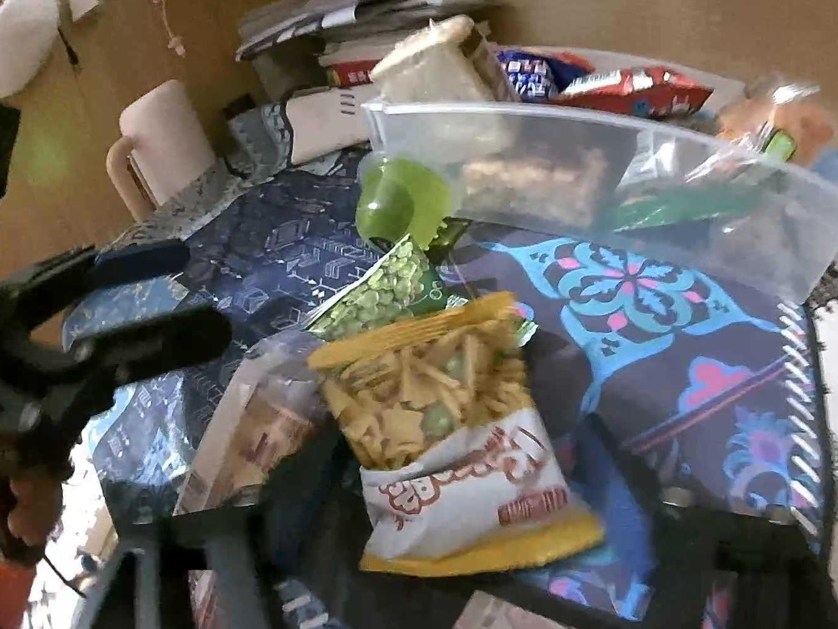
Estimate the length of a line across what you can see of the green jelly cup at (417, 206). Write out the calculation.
True span ≈ 4.7 cm
Opposite edges: (359, 200), (450, 210)
Span in pixels = √((450 − 359)² + (210 − 200)²) = 92 px
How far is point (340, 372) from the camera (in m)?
0.105
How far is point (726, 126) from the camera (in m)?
0.127
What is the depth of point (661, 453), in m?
0.109
